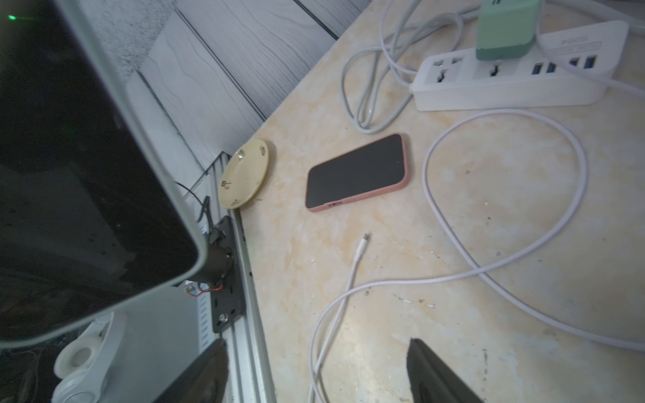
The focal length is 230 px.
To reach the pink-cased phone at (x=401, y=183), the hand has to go right.
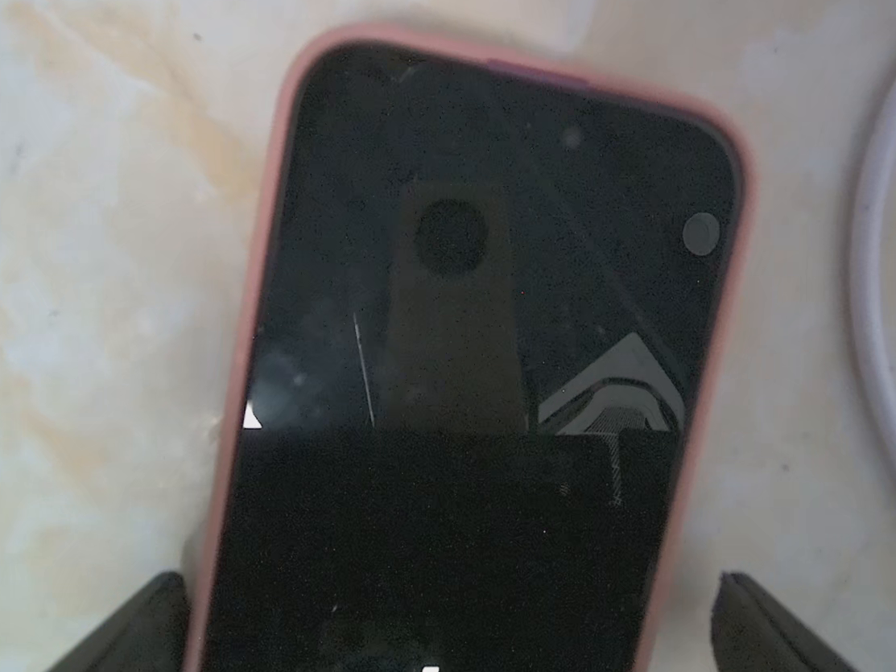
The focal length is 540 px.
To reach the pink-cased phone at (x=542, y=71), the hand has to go right.
